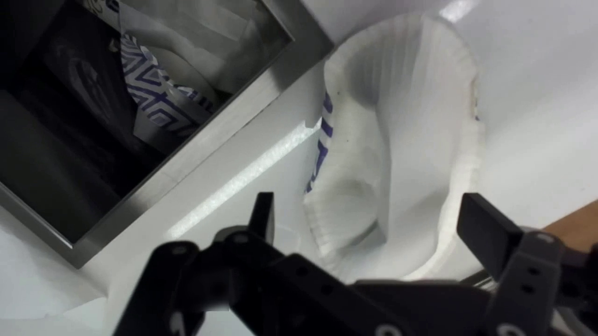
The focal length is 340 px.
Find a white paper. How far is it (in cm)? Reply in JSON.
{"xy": [420, 116], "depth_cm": 18.2}
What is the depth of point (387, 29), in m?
0.178
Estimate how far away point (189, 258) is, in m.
0.103
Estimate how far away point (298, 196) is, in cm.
24.9
